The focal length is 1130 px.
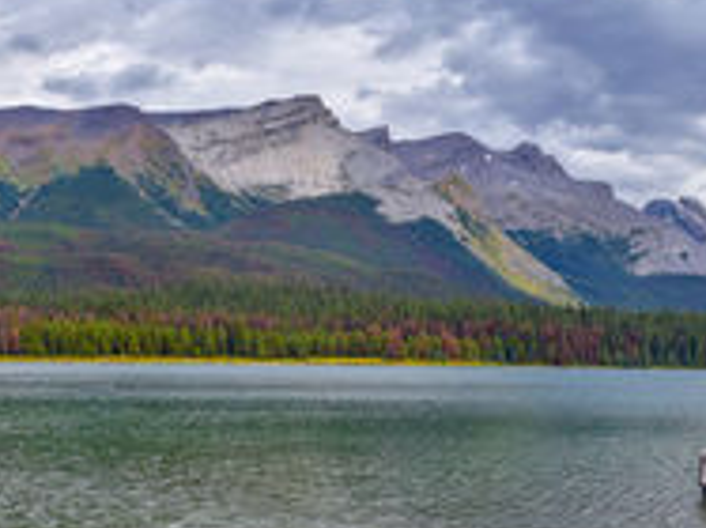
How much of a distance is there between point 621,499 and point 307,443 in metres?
25.6

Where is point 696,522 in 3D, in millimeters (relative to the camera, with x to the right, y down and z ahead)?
(11639, 8830, 38205)

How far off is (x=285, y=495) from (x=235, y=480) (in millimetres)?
4954

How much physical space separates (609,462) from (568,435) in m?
17.5

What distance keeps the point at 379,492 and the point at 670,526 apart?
11.9m

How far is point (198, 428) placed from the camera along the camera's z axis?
246 ft

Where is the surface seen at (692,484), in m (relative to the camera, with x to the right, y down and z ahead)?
(14.66, 9.61, 48.70)

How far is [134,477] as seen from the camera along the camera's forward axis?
155 feet

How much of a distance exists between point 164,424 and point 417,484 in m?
33.7

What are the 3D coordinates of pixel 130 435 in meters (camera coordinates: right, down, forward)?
(-13.47, 10.47, 67.63)

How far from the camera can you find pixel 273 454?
58.5 metres

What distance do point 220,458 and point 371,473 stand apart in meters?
8.84

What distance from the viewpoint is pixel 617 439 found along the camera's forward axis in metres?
73.2

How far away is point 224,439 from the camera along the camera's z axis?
66.8 meters

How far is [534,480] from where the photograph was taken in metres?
49.8

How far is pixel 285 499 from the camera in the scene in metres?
41.6

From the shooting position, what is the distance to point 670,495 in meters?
45.0

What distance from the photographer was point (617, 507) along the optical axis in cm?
4183
